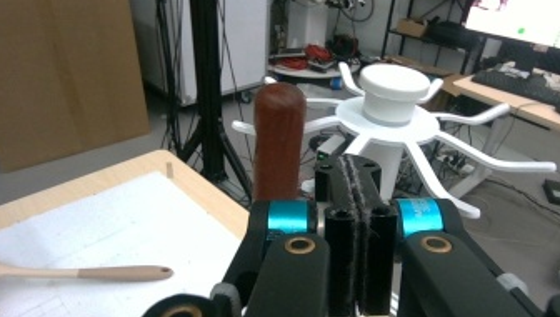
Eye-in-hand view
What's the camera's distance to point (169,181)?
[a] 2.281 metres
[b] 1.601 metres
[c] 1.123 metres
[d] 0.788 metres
[d]
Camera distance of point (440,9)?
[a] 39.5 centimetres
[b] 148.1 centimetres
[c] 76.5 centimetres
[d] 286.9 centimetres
[d]
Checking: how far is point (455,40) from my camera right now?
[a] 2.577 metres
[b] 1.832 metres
[a]
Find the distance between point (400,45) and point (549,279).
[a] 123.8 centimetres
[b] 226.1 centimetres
[b]
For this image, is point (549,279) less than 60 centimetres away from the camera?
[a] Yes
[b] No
[b]
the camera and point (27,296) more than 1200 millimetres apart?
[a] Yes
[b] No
[b]
